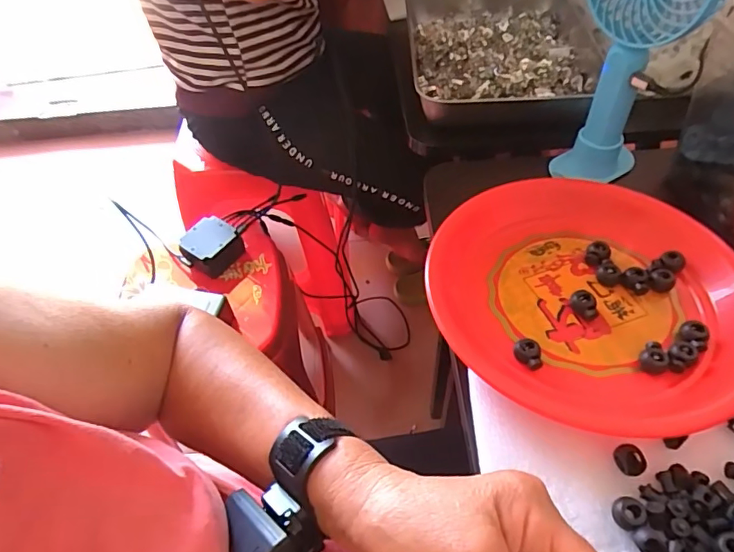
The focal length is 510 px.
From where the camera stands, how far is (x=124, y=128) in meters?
1.742

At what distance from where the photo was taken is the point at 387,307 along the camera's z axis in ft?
4.068

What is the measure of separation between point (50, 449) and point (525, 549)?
0.692 feet

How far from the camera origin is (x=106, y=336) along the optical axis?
0.304m

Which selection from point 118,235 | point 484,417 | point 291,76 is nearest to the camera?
point 484,417

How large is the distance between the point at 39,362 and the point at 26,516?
7.7 centimetres

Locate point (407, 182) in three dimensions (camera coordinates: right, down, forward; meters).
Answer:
(0.065, -0.150, 0.814)

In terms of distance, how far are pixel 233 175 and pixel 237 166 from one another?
0.098ft

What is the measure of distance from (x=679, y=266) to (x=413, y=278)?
92.9cm

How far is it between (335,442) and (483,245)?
214mm

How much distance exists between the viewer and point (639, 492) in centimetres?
29.4

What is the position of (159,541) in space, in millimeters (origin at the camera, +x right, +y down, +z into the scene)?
(-98, 125, 239)

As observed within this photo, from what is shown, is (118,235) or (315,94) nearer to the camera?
(315,94)

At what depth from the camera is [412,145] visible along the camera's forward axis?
54.2cm

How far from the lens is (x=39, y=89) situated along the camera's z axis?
1830 mm

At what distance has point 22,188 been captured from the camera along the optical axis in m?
1.746

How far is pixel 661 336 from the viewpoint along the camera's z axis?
0.358m

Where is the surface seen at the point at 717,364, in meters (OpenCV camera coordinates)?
(0.233, 0.059, 0.337)

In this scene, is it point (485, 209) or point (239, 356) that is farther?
point (485, 209)

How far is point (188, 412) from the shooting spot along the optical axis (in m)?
0.335

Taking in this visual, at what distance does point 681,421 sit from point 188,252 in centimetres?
68.7

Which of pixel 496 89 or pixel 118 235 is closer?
pixel 496 89

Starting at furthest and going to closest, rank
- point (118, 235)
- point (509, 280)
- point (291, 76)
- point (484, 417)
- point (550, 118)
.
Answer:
point (118, 235) > point (291, 76) > point (550, 118) > point (509, 280) > point (484, 417)
